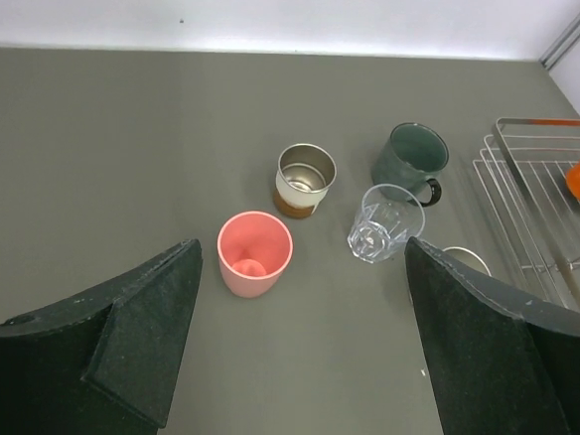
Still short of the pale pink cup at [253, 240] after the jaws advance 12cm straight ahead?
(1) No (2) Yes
(2) Yes
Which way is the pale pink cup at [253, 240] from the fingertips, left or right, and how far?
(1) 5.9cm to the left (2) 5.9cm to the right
(1) 5.9cm to the left
